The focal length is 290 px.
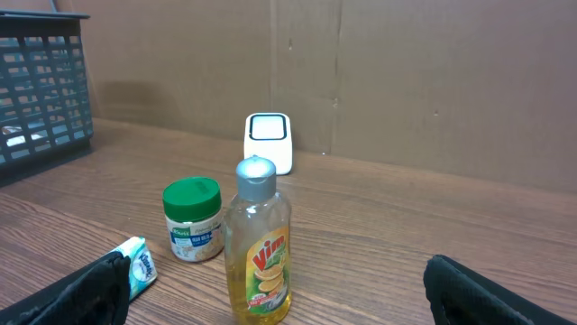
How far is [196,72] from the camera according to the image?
72.3 cm

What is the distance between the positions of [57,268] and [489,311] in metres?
0.431

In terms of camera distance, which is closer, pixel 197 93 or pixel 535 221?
pixel 535 221

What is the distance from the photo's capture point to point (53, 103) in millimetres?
546

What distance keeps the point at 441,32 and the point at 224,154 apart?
0.476m

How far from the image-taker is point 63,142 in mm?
583

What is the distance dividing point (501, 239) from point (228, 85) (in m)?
0.600

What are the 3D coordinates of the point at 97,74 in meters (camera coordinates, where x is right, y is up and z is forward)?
(-0.566, 0.260, 0.872)

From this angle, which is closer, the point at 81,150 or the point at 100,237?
the point at 100,237

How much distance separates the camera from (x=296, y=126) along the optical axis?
66.7 cm

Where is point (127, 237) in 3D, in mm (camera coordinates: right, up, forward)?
(-215, -104, 394)

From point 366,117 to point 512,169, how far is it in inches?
10.83

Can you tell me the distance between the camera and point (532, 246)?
38.0 cm

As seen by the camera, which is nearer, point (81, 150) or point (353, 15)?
point (353, 15)

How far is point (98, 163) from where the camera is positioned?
60.5 cm

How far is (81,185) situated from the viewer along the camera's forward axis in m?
0.521

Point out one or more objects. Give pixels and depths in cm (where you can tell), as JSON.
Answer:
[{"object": "dark basket", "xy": [41, 86], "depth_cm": 51.9}, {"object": "small teal packet", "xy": [135, 267]}, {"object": "yellow bottle", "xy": [259, 244], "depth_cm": 23.1}, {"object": "green-lidded jar", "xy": [192, 219], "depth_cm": 32.3}]

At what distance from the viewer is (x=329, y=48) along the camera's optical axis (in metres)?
0.572
